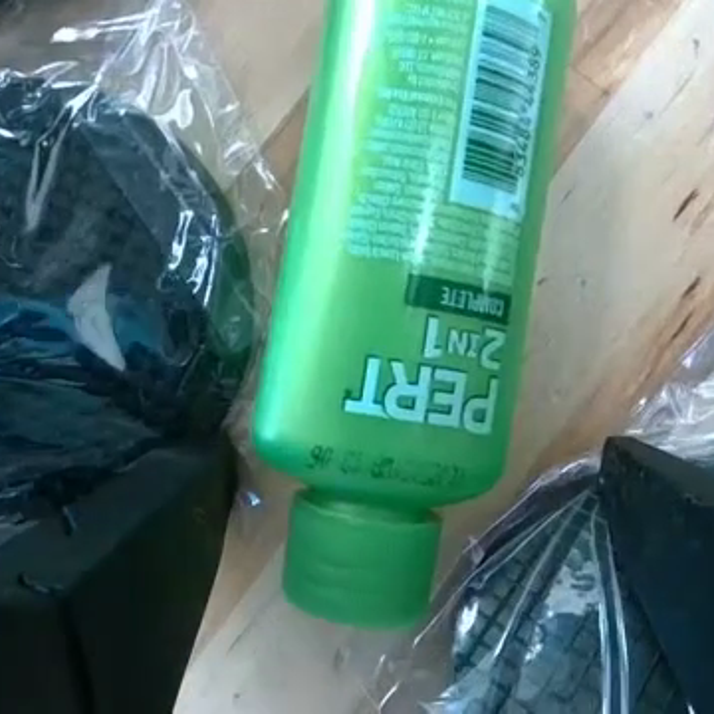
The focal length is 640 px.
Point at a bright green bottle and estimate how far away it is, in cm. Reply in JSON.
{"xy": [399, 258], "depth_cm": 7.5}
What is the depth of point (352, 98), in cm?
7.5
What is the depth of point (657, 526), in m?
0.088
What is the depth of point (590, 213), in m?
0.105
